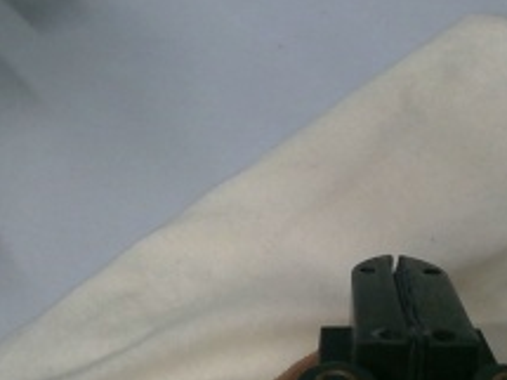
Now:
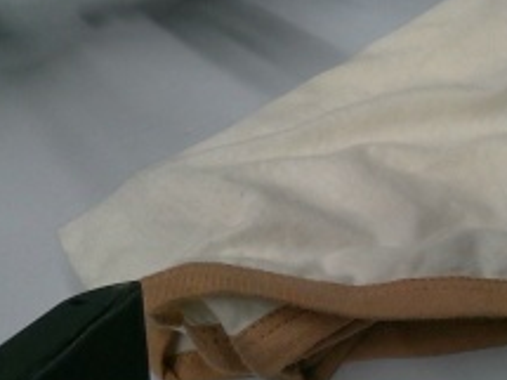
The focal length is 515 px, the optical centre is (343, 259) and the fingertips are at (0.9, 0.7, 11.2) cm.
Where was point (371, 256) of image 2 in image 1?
out of view
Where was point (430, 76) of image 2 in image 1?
[295, 255]
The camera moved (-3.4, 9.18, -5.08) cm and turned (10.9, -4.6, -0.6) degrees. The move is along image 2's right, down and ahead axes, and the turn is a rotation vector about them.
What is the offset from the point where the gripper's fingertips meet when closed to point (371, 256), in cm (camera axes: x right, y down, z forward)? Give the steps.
Match in image 1: out of view, so can't triangulate
Estimated depth: about 13.3 cm
Right of the camera = (x - centre x) * depth / focal length = (371 - 343) * 13.3 / 515 = 0.7 cm
Down from the camera = (y - centre y) * depth / focal length = (256 - 259) * 13.3 / 515 = -0.1 cm
From the fingertips = (right, down, depth) - fingertips = (0.7, -0.1, 13.3) - (0.9, 0.7, 11.2) = (-0.2, -0.8, 2.1) cm
If I closed now, would that point be between the fingertips? no
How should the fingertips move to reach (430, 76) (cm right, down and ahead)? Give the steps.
Match in image 1: (295, 255)
Lens distortion: small
Without the rotation = (295, 255) rotated by (-10.9, 4.6, 0.6) degrees = (336, 354)
Shift in y = 354 - 76 = 278 px
Pixels from centre = 354 - 259 = 95 px
Depth = (focal length * move down - pixels from centre * move ahead) / shift = (515 * 9.18 - 95 * (-5.08)) / 278 = (4727.7 - (-482.6)) / 278 = 5210.3 / 278 = 18.7 cm
Right of the camera = (x - centre x) * depth / focal length = (430 - 343) * 18.7 / 515 = 3.2 cm
Down from the camera = (y - centre y) * depth / focal length = (76 - 259) * 18.7 / 515 = -6.6 cm
From the fingertips = (right, down, depth) - fingertips = (3.2, -6.6, 18.7) - (0.9, 0.7, 11.2) = (2.3, -7.3, 7.5) cm
If I closed now, would that point be between the fingertips? no
